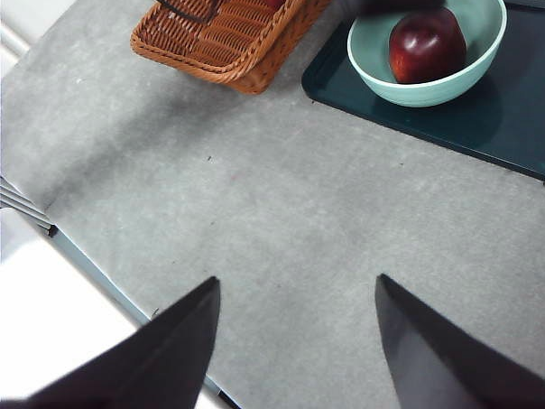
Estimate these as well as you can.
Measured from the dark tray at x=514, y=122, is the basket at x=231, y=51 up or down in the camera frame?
up

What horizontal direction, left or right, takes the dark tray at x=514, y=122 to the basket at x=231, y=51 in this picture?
left

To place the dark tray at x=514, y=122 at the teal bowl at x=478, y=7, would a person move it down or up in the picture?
up

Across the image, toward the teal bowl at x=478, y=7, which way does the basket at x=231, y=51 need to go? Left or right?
right

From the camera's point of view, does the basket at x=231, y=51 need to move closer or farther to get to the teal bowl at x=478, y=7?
closer

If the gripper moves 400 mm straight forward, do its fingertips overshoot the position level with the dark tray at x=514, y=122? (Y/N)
Y.

